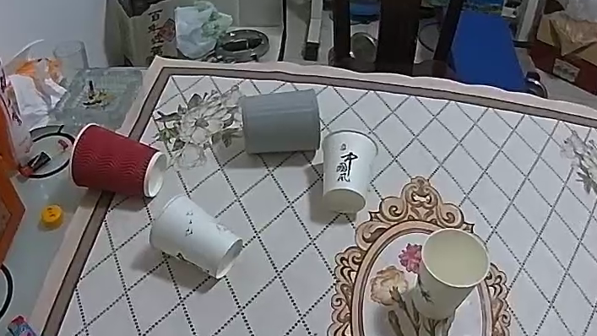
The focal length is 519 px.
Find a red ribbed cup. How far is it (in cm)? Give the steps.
Position in the image: (114, 169)
Edges: (109, 193), (125, 137)
Apparent size = sqrt((125 - 109)**2 + (193 - 137)**2) = 58 px
Real size ~ 7.6 cm
Distance = focal length * real size / apparent size = 519 * 7.6 / 58 = 68.0 cm
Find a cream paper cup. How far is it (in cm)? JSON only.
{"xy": [448, 272], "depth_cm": 49.0}
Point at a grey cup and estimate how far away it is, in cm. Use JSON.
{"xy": [278, 124], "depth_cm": 67.7}
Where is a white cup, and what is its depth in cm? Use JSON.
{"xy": [193, 239], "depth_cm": 57.6}
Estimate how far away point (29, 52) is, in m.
0.830
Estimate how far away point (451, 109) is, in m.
0.775
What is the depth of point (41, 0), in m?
0.951
